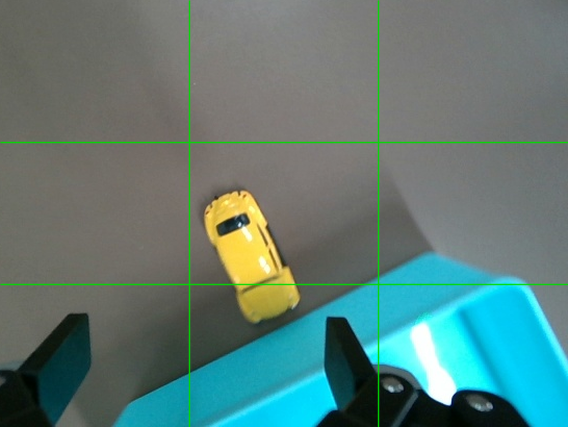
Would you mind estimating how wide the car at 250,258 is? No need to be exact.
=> 0.04 m
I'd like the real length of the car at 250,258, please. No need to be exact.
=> 0.11 m
